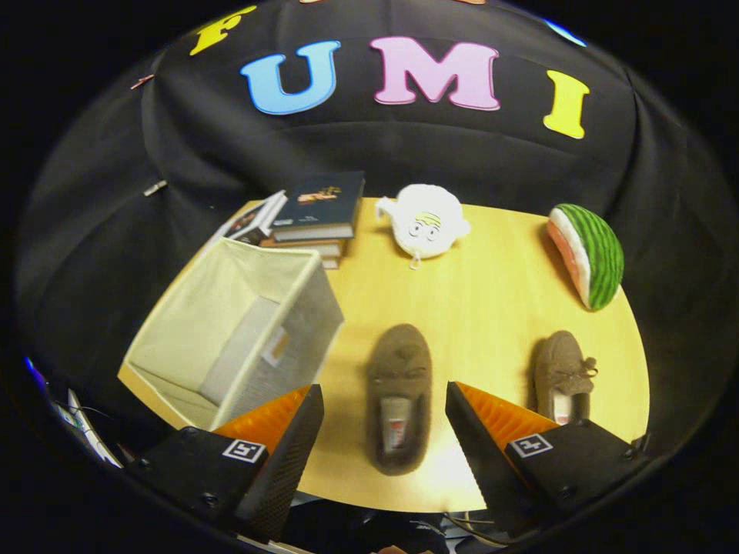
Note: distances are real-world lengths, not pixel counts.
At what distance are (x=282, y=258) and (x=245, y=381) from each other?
18.3 centimetres

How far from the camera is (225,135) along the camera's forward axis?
0.660m

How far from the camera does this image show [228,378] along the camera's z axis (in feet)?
1.128

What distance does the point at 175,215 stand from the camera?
81.0 cm

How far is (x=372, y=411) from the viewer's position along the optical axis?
0.821ft

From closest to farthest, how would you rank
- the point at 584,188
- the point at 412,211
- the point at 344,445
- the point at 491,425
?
the point at 491,425 → the point at 344,445 → the point at 412,211 → the point at 584,188

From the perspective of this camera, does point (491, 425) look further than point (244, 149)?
No

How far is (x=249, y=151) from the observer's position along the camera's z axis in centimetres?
72.3

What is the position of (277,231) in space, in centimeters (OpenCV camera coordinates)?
(-17.5, -10.0, 45.2)

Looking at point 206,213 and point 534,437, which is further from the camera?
point 206,213

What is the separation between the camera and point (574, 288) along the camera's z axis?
0.404 meters

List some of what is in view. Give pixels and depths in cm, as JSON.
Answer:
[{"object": "beige fabric storage box", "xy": [235, 338], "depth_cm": 39.9}, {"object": "plush watermelon slice", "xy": [590, 253], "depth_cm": 34.5}, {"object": "pale wooden counter", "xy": [487, 308], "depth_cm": 40.7}]

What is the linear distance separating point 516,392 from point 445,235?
347 mm

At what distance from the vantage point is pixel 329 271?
527 mm

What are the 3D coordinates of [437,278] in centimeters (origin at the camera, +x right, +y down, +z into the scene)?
(13.1, 0.4, 47.3)

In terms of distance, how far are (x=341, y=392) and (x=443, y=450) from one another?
17.7 centimetres

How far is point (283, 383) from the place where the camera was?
265 mm

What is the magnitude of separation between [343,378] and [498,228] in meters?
0.537
